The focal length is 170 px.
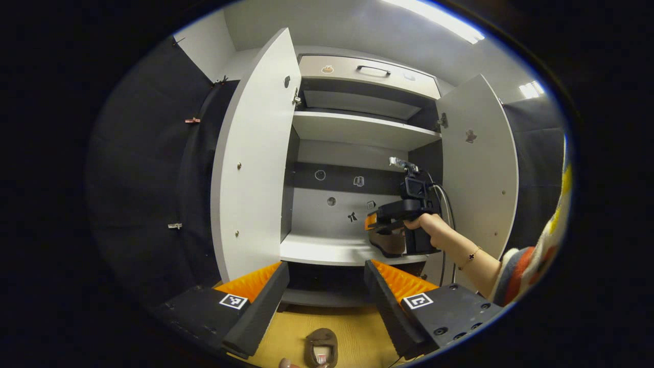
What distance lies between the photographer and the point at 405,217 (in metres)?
0.31

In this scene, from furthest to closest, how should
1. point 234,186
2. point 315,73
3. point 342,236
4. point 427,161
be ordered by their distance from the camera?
point 342,236, point 427,161, point 315,73, point 234,186

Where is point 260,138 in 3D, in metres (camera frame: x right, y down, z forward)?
(-0.114, -0.093, 0.251)

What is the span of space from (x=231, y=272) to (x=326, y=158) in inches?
24.06

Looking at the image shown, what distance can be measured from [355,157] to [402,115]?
34.1cm

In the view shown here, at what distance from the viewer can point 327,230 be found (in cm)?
70.4

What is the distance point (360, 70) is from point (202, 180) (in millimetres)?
1047

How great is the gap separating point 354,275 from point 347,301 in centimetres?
19.6

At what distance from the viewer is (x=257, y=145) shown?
9.75 inches

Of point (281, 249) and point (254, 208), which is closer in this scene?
point (254, 208)

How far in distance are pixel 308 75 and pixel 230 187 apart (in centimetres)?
50.2

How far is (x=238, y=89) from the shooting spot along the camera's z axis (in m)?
0.16

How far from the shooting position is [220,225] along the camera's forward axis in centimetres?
16.0

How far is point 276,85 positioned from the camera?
0.26 meters

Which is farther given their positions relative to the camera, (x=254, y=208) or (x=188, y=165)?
(x=188, y=165)

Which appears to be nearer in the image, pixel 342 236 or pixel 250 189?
pixel 250 189

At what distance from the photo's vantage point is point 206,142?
803 millimetres

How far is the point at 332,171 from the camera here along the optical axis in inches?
27.65

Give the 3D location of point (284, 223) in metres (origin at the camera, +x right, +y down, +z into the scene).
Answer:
(-0.151, 0.148, 0.553)

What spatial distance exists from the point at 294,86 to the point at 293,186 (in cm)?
43.4

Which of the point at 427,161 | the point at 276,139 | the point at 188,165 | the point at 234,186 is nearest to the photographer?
the point at 234,186

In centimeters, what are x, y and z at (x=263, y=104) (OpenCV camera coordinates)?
(-10.8, -16.1, 23.4)

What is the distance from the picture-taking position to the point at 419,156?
591 mm
